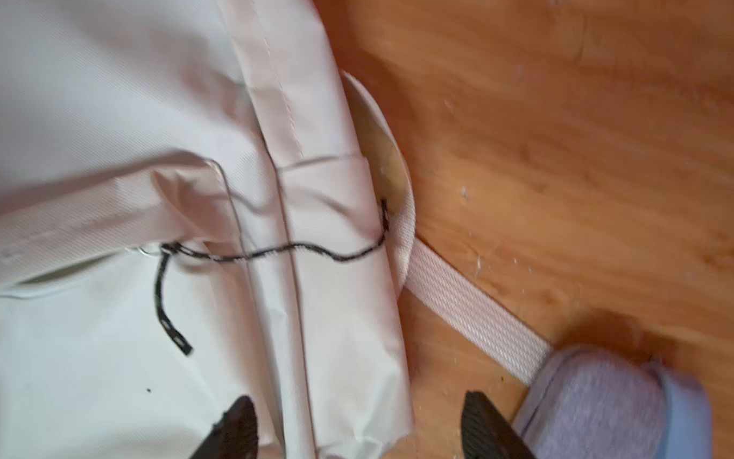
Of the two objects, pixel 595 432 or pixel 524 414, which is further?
pixel 524 414

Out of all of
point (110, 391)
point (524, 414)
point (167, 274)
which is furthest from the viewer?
point (524, 414)

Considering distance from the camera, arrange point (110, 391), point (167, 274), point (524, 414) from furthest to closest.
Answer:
point (524, 414) → point (110, 391) → point (167, 274)

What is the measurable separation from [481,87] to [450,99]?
0.065ft

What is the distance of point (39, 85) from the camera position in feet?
0.57

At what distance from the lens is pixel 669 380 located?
0.21 meters

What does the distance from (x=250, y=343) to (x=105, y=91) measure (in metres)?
0.14

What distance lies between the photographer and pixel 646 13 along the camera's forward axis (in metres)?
0.21

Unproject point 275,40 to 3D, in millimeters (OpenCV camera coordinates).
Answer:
(-47, -91, 178)

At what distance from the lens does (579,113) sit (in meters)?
0.22

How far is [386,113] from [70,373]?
0.22 m

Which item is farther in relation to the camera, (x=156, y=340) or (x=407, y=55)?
(x=407, y=55)

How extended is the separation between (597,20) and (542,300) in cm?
16.2

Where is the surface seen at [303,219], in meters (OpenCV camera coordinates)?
(-0.034, -0.006, 0.193)

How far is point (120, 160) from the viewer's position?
182 mm

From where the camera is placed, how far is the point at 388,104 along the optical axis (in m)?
0.22

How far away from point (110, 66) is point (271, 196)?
99 mm

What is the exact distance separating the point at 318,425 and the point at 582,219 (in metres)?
0.19

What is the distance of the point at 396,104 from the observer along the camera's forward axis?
0.22 m

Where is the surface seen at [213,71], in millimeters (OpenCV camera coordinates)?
(-80, -78, 183)

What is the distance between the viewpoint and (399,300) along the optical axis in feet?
0.75

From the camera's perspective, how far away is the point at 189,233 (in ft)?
0.57

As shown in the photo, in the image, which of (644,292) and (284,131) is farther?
(644,292)
